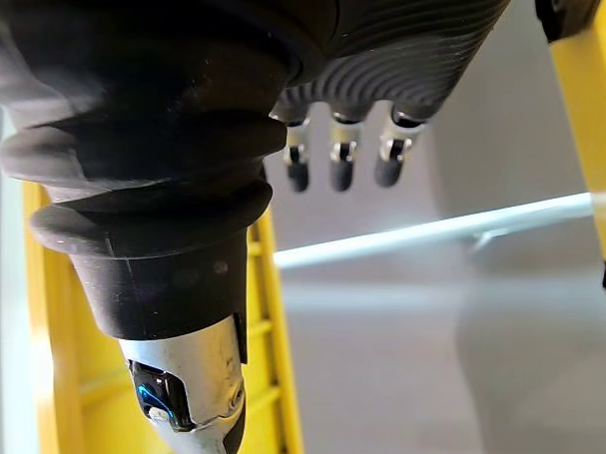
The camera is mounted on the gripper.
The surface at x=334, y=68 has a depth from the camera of 8.6 cm.
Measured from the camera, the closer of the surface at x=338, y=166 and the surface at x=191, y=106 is the surface at x=191, y=106.
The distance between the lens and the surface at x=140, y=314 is 6.9 cm.
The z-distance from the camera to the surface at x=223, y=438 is 8.8 cm.
